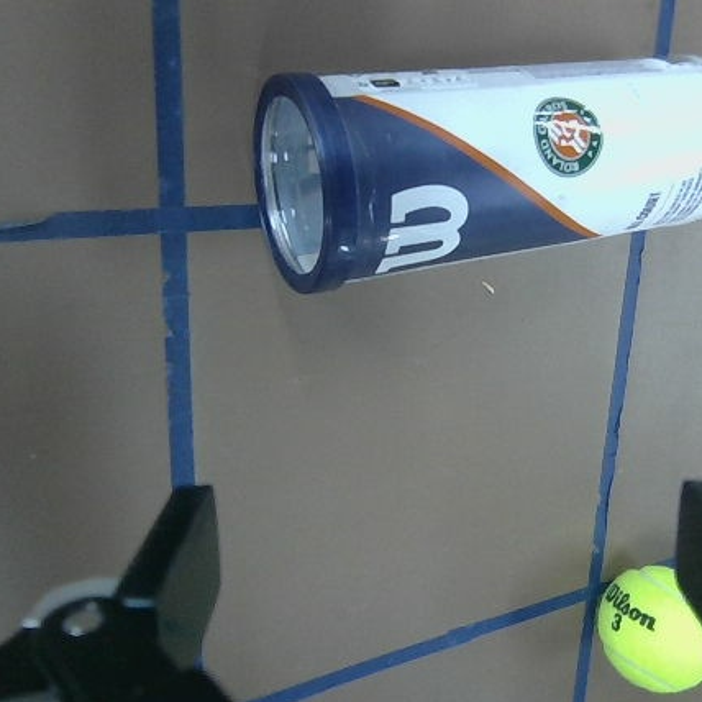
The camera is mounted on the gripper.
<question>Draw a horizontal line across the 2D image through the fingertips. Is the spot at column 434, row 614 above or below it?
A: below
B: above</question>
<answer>A</answer>
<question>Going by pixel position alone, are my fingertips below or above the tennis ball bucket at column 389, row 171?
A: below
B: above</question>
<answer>A</answer>
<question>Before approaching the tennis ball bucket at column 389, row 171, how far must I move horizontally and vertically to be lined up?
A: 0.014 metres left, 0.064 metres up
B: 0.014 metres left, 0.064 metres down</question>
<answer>A</answer>
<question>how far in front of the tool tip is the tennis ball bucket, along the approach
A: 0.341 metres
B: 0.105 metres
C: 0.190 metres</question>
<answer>B</answer>
